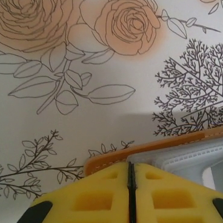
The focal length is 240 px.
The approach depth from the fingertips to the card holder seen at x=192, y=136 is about 0.9 inches.
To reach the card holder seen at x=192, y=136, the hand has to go right.
